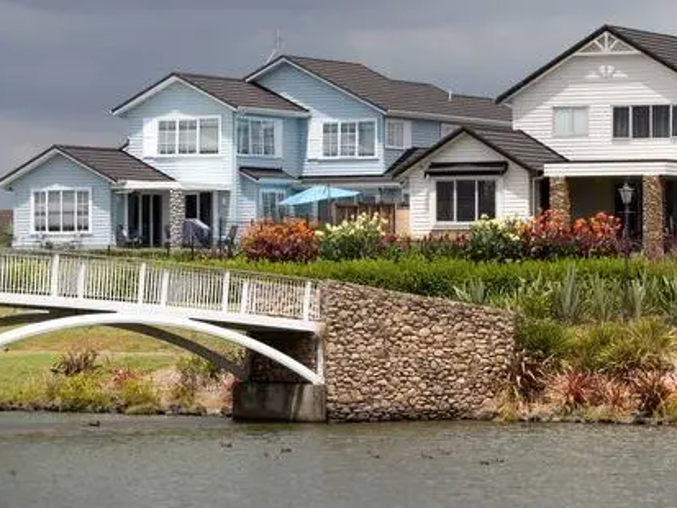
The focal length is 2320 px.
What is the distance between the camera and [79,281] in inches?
1951

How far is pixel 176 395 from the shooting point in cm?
5713

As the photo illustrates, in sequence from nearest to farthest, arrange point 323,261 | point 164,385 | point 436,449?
point 436,449
point 164,385
point 323,261

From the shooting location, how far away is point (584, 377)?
174ft

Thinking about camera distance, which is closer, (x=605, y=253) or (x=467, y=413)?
(x=467, y=413)

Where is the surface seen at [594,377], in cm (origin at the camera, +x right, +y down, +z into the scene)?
(586, 284, 5317)

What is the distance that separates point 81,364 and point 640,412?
50.2ft

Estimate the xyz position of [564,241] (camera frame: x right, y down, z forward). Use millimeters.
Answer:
(6631, -360, 67998)

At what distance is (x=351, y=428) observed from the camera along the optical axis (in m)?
51.8

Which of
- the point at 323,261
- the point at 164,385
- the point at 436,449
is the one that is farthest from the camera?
the point at 323,261

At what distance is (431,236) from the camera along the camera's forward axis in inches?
3096

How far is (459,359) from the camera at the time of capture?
5392 cm

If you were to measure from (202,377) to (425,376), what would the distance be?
6797mm

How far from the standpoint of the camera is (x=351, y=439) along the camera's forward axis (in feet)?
160

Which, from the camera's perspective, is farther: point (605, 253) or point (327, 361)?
point (605, 253)

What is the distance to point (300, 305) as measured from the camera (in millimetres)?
53000

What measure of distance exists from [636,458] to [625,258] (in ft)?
64.1

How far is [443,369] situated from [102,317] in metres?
8.72

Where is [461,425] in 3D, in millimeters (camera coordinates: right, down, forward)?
(2784, 3880, 52577)

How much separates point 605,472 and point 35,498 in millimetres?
10645

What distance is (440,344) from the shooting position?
54.0 meters

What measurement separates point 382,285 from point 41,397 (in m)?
12.3
